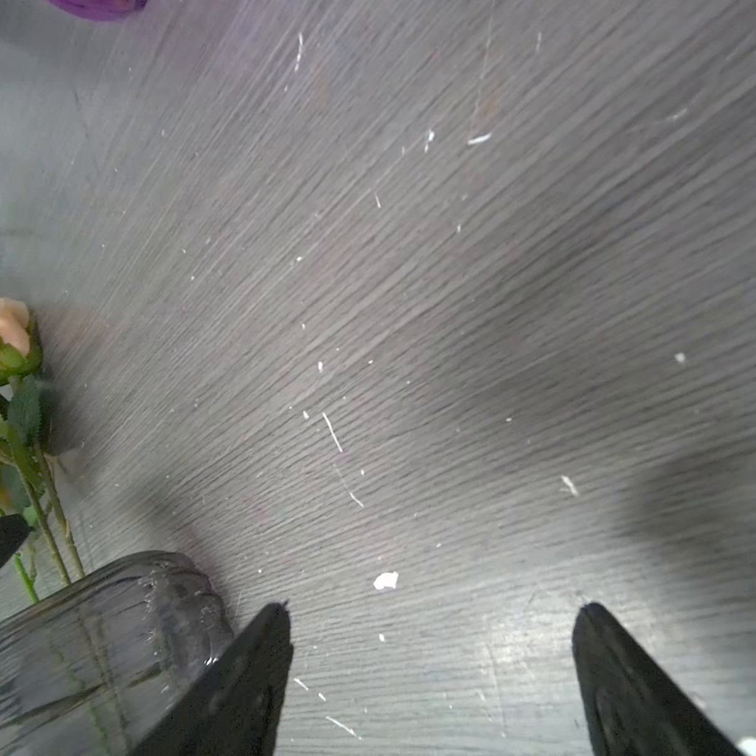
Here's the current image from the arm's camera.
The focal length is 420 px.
1. Is the vase at (68, 681) on the gripper's right or left side?
Left
2. Tell me how much farther the gripper must advance to line up with the vase at (68, 681). Use mm.
Approx. 42 mm
